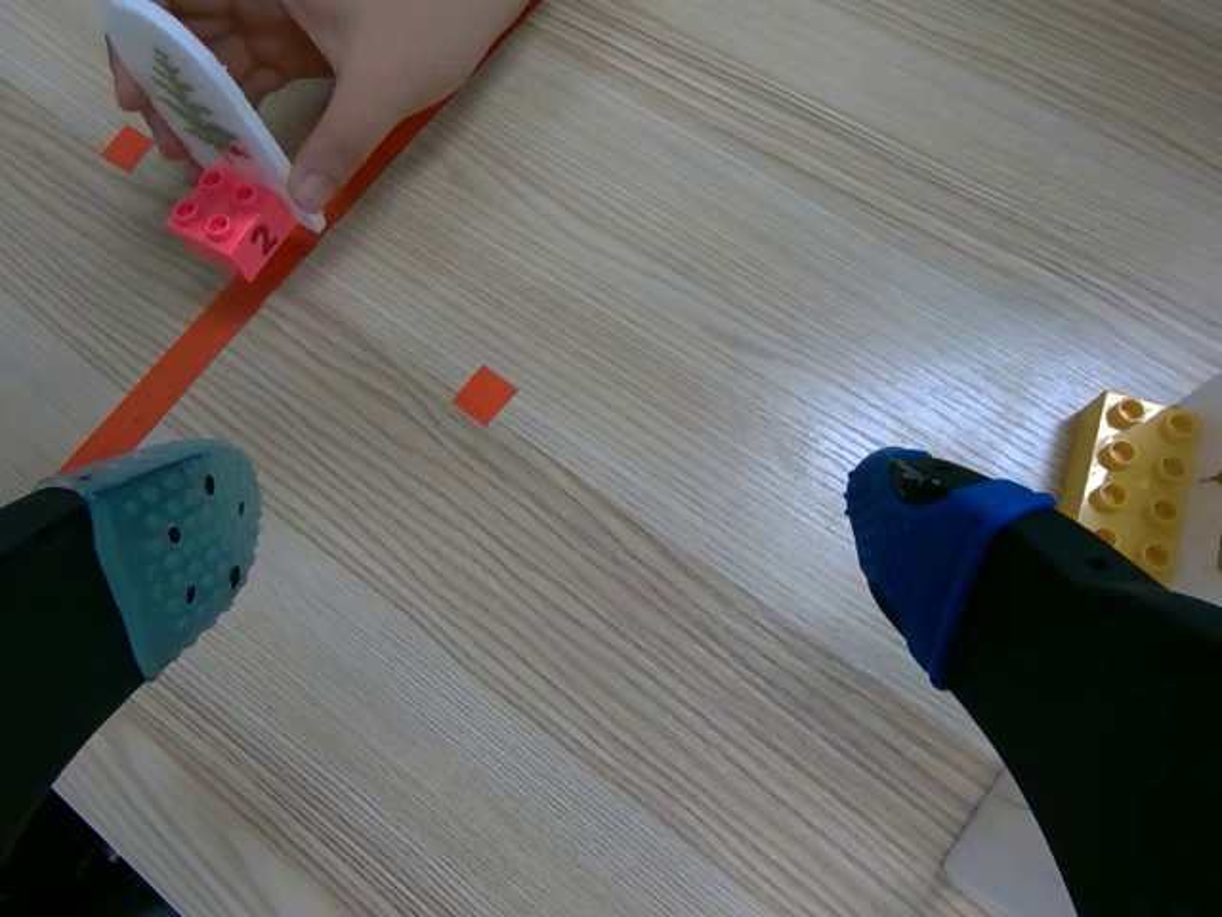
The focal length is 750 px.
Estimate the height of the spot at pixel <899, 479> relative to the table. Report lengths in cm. It's 17.7 centimeters up.
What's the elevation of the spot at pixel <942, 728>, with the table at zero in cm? Its height is 0.0 centimeters.
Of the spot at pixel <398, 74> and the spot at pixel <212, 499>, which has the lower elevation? The spot at pixel <398, 74> is lower.
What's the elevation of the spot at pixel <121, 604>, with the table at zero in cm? Its height is 19.5 centimeters.
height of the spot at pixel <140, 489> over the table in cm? Its height is 19.7 centimeters.
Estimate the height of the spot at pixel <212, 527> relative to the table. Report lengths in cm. Its height is 18.2 centimeters.
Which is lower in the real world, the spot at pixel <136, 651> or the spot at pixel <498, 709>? It's the spot at pixel <498, 709>.
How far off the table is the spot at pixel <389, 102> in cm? It's 4.7 centimeters up.
